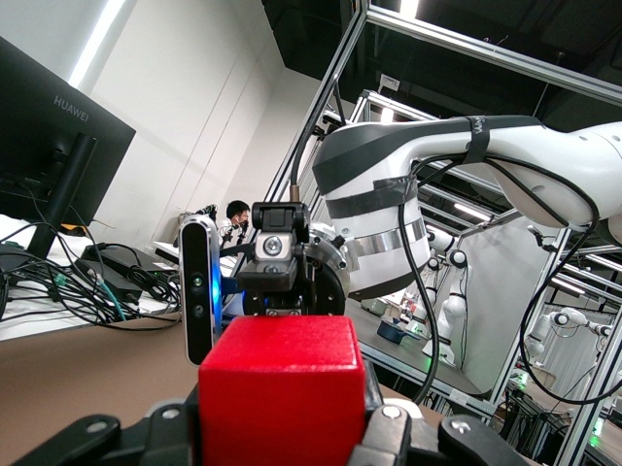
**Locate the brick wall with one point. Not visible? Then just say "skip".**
skip

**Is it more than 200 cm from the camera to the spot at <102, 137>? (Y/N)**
N

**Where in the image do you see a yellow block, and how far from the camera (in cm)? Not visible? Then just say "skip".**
skip

